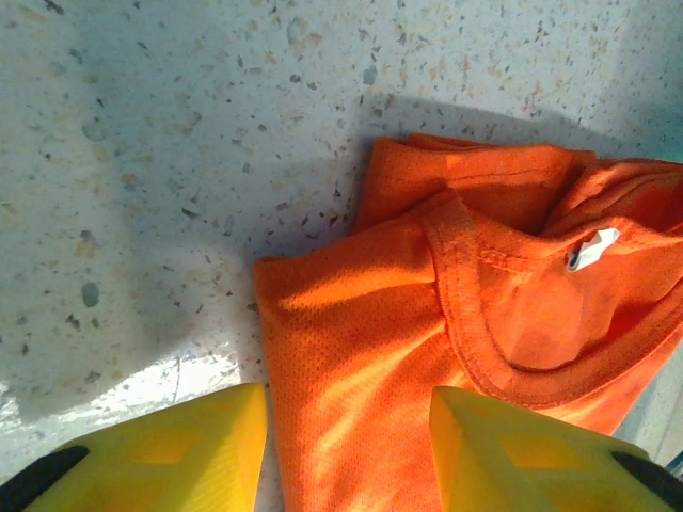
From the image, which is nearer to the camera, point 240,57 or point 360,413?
point 240,57

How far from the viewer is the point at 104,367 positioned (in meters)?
0.092

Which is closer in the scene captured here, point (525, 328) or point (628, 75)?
point (525, 328)

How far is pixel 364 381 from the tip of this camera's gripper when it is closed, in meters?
0.021

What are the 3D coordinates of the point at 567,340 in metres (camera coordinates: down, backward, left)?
(0.036, -0.173, -0.095)

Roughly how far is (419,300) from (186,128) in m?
0.072

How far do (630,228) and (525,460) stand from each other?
0.437ft

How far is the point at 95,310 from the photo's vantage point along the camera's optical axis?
8.7cm

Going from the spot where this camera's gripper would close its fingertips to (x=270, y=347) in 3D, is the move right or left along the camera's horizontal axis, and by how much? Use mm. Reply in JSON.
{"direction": "left", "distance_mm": 19}

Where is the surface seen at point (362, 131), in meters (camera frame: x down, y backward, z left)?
(-0.033, -0.112, -0.006)

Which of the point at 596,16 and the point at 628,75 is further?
the point at 628,75

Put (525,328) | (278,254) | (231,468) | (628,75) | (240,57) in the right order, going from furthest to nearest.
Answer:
(628,75), (525,328), (278,254), (240,57), (231,468)

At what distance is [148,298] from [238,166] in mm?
36

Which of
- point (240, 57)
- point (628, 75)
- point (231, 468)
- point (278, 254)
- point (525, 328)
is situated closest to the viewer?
point (231, 468)

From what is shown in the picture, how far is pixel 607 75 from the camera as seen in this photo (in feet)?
0.571

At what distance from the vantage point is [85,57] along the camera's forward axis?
0.244 feet

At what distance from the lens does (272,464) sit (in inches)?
5.12

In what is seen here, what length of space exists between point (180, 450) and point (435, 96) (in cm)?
11.2

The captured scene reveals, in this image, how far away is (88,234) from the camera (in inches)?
3.25

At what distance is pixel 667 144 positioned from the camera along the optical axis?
0.231 metres

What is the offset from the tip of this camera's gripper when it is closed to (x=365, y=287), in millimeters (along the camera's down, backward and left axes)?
(-26, -11, -5)

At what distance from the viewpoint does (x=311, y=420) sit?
0.111 meters

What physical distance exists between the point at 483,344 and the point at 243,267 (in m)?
0.078

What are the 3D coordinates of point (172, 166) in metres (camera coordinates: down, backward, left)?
(-0.019, -0.088, 0.036)

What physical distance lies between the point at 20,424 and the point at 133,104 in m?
0.070

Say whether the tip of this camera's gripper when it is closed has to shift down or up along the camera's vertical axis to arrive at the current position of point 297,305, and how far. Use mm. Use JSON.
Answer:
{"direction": "up", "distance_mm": 22}

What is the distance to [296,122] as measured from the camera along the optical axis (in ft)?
0.331
